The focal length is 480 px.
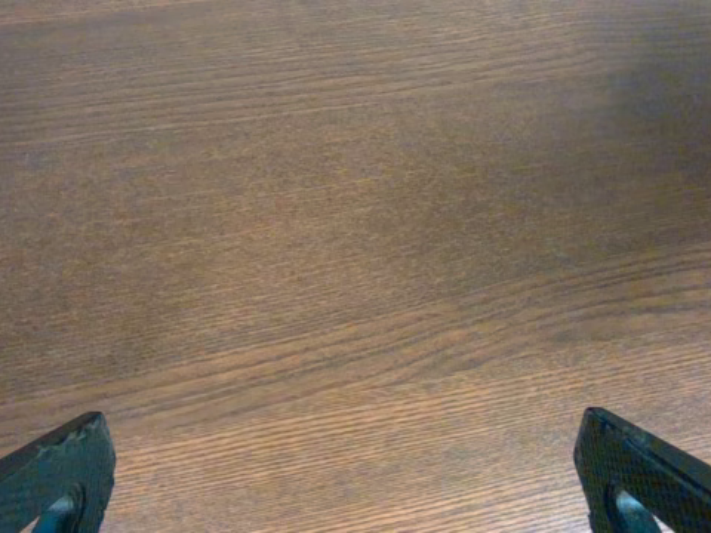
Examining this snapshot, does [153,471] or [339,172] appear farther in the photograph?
[339,172]

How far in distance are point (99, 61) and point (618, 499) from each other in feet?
1.166

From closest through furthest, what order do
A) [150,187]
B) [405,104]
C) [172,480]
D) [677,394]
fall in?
[172,480], [677,394], [150,187], [405,104]

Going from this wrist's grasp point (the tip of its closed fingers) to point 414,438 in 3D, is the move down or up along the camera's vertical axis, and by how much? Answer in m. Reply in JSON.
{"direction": "down", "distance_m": 0.049}

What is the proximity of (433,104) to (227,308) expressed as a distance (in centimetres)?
17.9

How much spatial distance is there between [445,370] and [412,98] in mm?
171

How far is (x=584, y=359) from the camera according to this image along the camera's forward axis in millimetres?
248

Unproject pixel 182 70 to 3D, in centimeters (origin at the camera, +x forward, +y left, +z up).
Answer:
(30.8, 11.2, 12.7)

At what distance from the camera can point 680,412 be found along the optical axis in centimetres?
23.9

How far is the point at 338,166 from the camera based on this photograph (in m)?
0.285

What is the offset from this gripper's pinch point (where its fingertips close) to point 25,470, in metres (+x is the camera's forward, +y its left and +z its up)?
(-0.025, 0.047, 0.004)

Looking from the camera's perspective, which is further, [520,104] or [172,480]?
[520,104]

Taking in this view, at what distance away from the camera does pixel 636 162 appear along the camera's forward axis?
29.4 cm

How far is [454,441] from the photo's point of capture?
0.758 ft

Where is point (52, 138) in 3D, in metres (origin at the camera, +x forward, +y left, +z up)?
(0.286, 0.183, 0.078)

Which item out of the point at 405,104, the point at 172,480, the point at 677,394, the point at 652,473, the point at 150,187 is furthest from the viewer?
the point at 405,104

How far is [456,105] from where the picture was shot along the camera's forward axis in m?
0.305

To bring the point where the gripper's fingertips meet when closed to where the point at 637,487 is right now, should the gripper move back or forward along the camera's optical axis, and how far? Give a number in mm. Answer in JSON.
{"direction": "back", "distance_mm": 18}

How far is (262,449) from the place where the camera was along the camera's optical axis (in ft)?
0.744

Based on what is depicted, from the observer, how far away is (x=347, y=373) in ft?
0.791

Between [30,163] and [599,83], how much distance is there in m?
0.359

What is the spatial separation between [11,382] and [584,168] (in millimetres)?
335

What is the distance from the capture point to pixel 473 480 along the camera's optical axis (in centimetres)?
22.5

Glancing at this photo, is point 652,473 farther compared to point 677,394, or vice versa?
point 677,394

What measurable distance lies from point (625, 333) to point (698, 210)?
9.5 centimetres

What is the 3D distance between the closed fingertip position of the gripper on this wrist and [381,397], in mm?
146

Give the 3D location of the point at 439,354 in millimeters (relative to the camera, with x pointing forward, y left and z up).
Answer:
(246, -43, -45)
